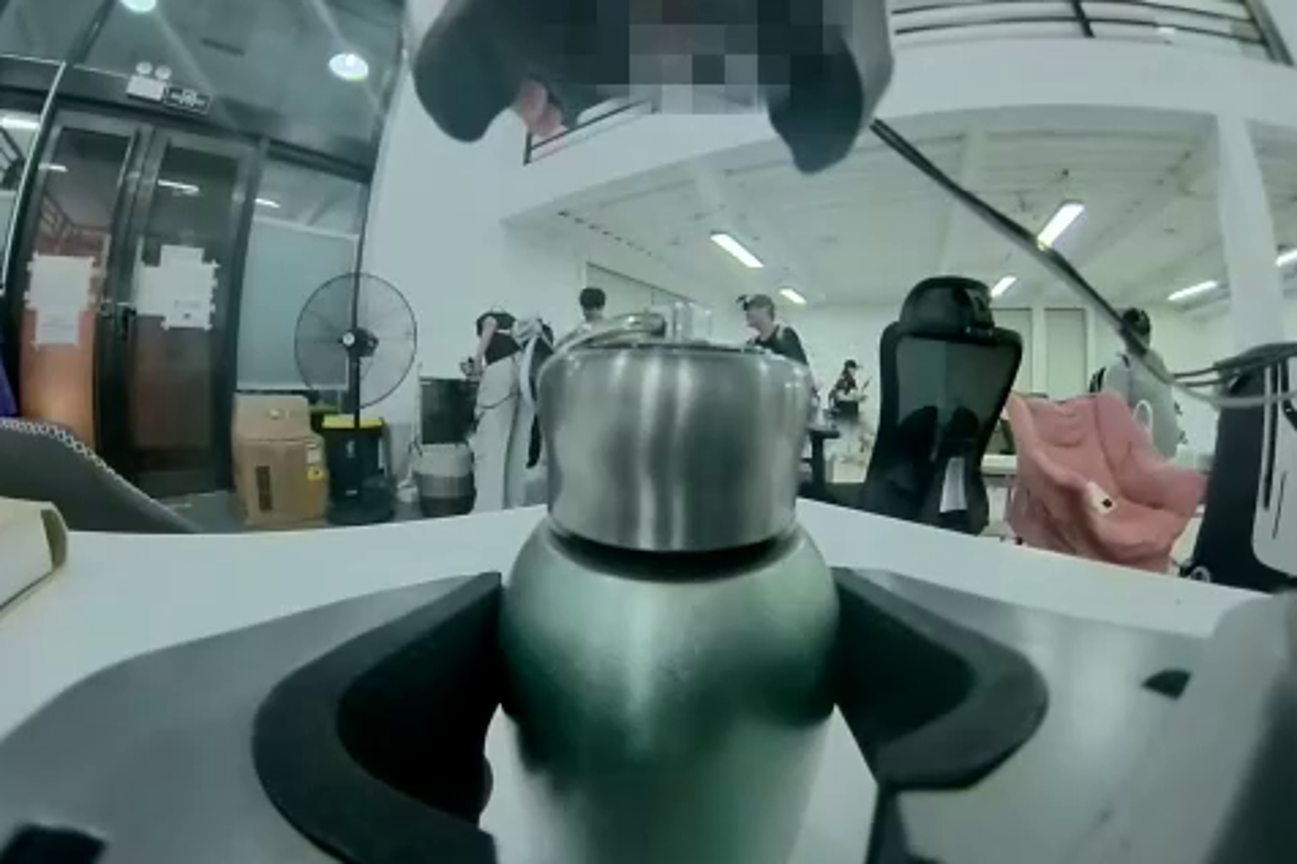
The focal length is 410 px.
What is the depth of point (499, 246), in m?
3.454
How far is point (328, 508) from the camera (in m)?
2.024
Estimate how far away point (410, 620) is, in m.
0.061
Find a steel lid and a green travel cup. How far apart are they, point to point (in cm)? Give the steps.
Steel lid: at (660, 440), depth ≈ 6.9 cm
Green travel cup: at (666, 617), depth ≈ 6.6 cm
Difference across the image ≈ 3.1 cm
Depth difference = 6.9 - 6.6 = 0.3 cm
Straight-line distance = sqrt(difference across the image^2 + depth difference^2) = sqrt(3.1^2 + 0.3^2) = 3.1 cm
